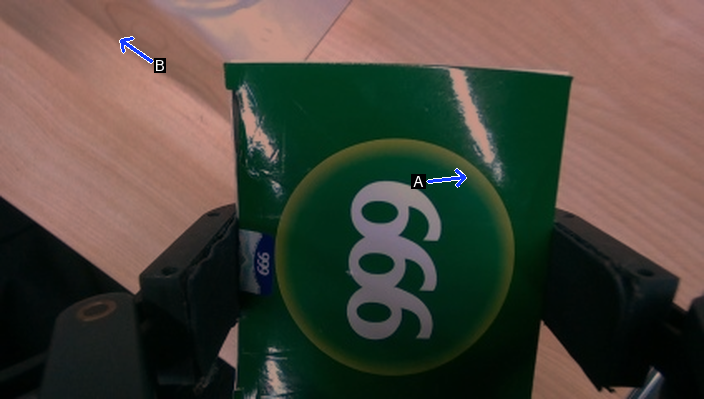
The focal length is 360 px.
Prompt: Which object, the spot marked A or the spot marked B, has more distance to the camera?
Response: My answer is the spot marked B.

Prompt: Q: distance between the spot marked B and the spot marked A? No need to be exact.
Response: Just about 23 cm.

